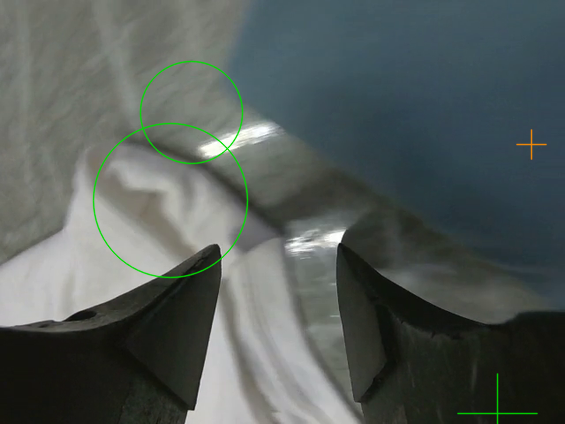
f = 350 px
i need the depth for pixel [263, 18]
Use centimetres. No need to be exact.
Roughly 12 cm from the viewpoint.

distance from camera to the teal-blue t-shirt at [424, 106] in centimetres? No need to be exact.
Estimated at 11 cm.

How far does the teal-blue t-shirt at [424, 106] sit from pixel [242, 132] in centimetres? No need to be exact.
It's about 7 cm.

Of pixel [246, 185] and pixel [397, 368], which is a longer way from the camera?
Pixel [246, 185] is the more distant one.

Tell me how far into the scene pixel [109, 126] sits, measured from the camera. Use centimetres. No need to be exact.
Maybe 17 cm.

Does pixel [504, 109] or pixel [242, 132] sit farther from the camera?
Pixel [242, 132] is farther.

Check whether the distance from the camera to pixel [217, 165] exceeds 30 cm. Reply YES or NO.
NO.

